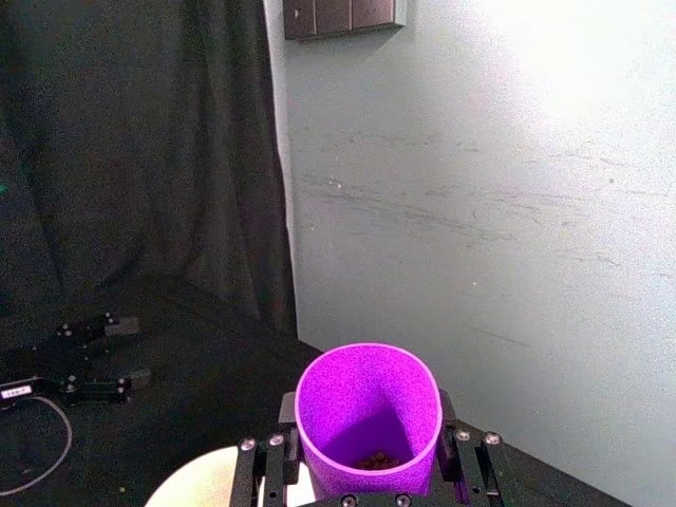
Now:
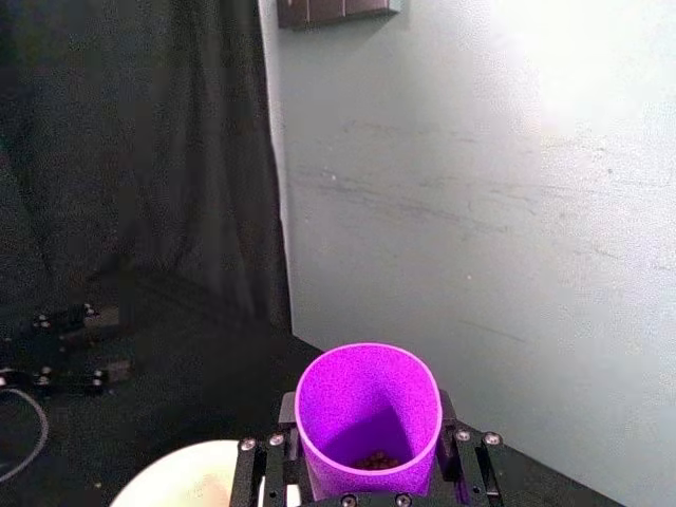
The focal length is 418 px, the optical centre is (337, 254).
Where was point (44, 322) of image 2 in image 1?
[67, 331]
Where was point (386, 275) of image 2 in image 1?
[391, 280]
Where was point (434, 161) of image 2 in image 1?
[440, 170]
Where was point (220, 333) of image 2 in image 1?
[232, 340]
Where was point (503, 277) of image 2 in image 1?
[507, 283]
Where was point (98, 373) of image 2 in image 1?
[122, 381]
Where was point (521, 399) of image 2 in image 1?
[525, 402]
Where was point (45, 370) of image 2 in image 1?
[71, 378]
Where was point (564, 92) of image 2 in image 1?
[567, 105]
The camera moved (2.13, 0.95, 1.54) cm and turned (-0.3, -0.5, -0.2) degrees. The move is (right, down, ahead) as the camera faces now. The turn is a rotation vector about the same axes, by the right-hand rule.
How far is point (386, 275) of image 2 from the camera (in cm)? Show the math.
Match in image 1: (391, 280)
Lens distortion: small
Corrected for the turn = (391, 280) rotated by (0.3, 0.5, 0.2) degrees = (395, 278)
Disparity in x = 395 - 386 = 9 px, too small to triangulate
Depth ~ 85.5 cm
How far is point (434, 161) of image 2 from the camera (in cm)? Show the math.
Match in image 1: (440, 170)
Lens distortion: small
Corrected for the turn = (440, 170) rotated by (0.3, 0.5, 0.2) degrees = (444, 168)
Disparity in x = 444 - 434 = 10 px
Pixels from centre = 444 - 337 = 107 px
Depth = (focal length * move right - pixels from centre * move ahead) / disparity = (418 * 2.13 - 107 * 1.54) / 10 = (890.34 - 164.78) / 10 = 725.56 / 10 = 72.6 cm
